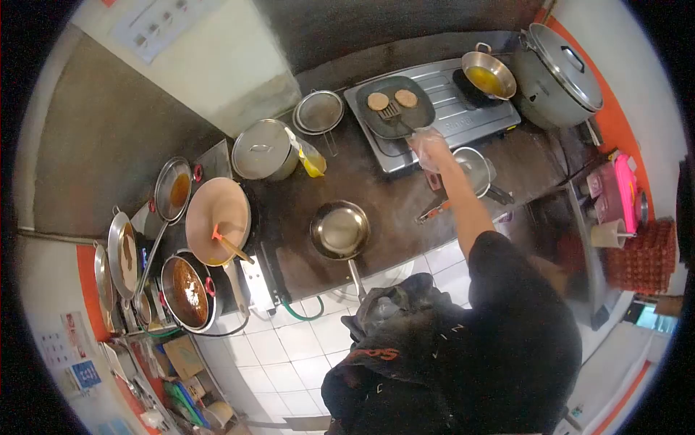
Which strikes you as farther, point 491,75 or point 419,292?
point 491,75

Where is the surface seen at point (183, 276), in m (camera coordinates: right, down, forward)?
(-0.821, 0.309, 0.812)

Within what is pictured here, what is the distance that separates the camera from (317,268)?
31.48 inches

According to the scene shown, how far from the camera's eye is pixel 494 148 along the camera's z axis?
0.758 meters

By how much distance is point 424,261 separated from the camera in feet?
4.600

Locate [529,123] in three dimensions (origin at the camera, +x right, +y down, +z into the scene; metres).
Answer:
(0.815, -0.408, 0.730)

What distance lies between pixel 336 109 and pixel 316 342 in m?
1.467

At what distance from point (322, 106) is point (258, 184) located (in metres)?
0.419

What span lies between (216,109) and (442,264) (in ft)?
5.206

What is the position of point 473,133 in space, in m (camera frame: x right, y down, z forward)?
(0.464, -0.302, 0.736)

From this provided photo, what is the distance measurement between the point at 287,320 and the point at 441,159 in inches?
58.53

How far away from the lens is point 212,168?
91.9 centimetres

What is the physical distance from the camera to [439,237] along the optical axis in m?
0.794

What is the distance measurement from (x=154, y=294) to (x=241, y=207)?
2.940ft

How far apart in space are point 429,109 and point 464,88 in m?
0.262

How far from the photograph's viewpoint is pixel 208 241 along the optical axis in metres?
0.756

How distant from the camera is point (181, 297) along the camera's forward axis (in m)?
0.784

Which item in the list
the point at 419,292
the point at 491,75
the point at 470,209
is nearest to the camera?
the point at 470,209

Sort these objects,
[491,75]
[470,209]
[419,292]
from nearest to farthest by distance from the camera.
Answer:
[470,209]
[419,292]
[491,75]

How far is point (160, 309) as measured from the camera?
83.0 cm

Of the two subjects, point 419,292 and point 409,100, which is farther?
point 409,100

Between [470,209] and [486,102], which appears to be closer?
[470,209]

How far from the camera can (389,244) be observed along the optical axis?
792mm
